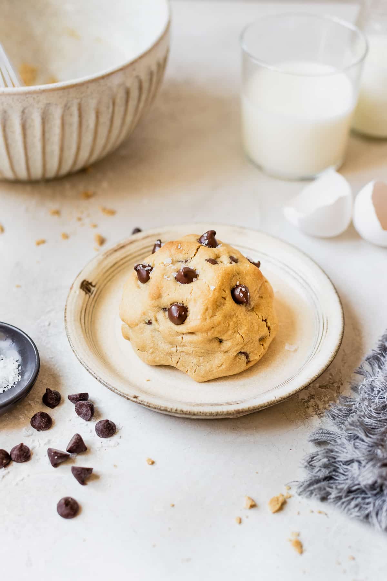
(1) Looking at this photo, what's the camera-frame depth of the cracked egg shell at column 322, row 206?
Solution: 54.4 cm
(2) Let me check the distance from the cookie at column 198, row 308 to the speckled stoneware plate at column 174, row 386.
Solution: 4.5 cm
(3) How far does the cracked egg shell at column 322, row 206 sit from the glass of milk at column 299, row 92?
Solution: 8.9 cm
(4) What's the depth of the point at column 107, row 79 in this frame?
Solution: 52.8 cm
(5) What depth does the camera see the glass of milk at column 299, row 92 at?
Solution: 58.0 cm
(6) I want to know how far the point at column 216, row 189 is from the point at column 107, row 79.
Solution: 11.9 cm
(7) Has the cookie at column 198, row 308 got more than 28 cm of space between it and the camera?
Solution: yes
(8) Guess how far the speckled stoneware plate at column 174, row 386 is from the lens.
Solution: 45.5 cm
